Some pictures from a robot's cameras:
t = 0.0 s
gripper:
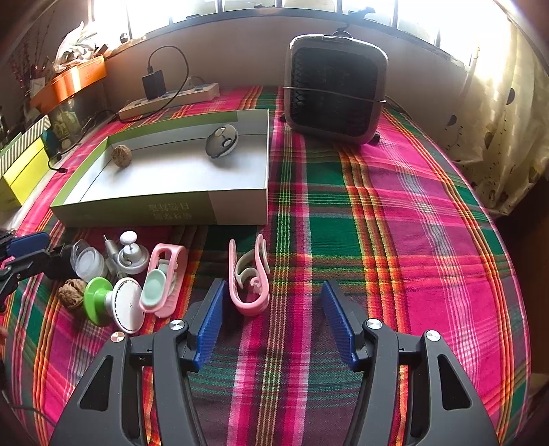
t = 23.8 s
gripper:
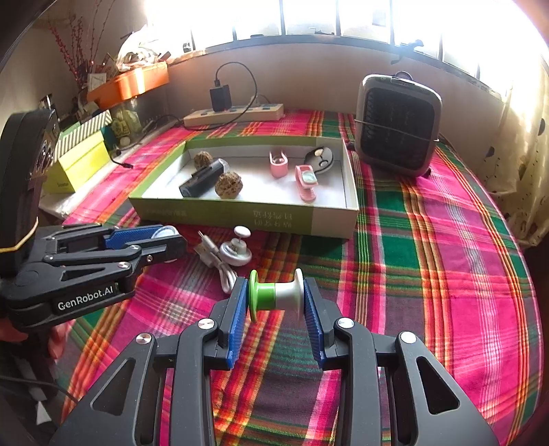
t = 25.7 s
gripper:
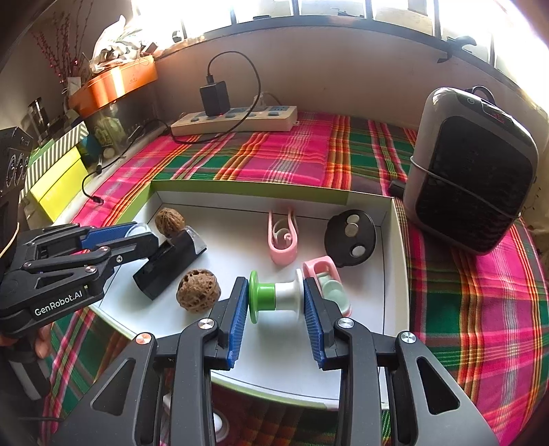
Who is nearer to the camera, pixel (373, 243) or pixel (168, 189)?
pixel (373, 243)
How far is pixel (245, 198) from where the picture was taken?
19cm
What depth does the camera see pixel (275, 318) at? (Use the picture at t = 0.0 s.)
12cm
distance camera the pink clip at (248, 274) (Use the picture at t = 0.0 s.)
12cm
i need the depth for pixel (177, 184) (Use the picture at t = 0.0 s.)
19cm
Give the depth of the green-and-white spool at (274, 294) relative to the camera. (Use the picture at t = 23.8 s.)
11cm
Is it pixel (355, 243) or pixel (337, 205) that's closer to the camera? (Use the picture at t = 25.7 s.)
pixel (355, 243)
